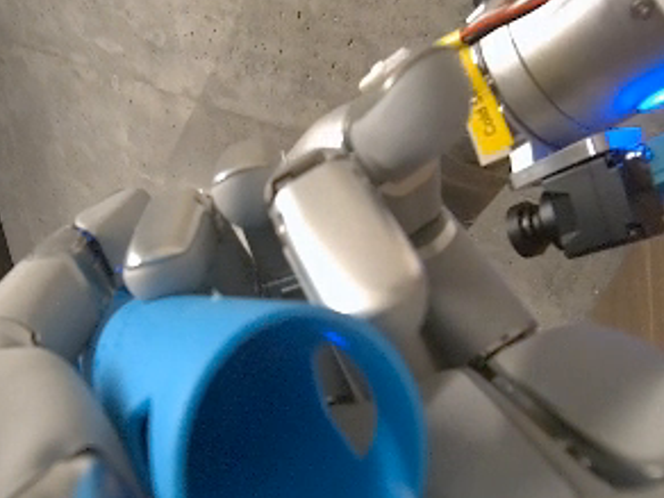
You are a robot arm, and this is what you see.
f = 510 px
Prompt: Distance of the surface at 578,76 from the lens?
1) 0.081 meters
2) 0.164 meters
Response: 2

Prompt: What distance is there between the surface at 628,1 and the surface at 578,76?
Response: 0.020 meters

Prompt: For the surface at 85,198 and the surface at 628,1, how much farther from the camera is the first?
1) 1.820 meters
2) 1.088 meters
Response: 2

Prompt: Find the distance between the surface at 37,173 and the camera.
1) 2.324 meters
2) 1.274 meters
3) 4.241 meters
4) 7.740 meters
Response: 2

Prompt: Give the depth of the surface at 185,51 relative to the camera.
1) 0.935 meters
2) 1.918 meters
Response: 1

